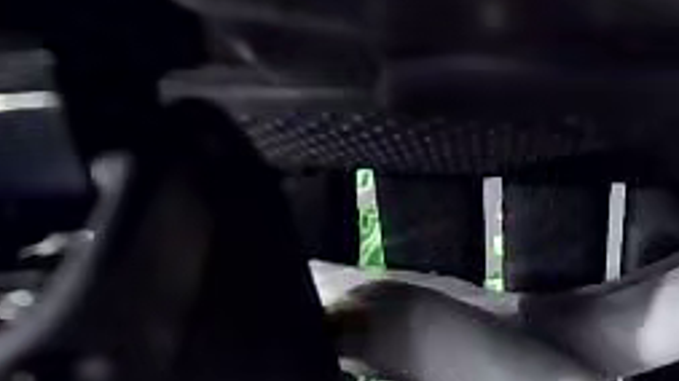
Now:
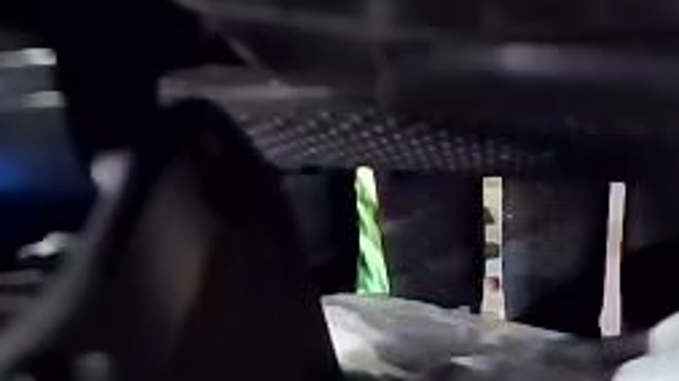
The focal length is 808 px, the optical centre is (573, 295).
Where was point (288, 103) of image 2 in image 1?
on the gripper
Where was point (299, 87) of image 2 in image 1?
on the gripper
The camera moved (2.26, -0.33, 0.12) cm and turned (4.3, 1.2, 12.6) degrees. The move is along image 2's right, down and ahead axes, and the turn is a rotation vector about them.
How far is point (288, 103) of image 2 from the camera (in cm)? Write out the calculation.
Same point in image 1: it moves with the camera, so can't triangulate
Estimated depth ≈ 6.1 cm
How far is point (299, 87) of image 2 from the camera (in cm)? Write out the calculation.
Same point in image 1: it moves with the camera, so can't triangulate
Estimated depth ≈ 5.8 cm
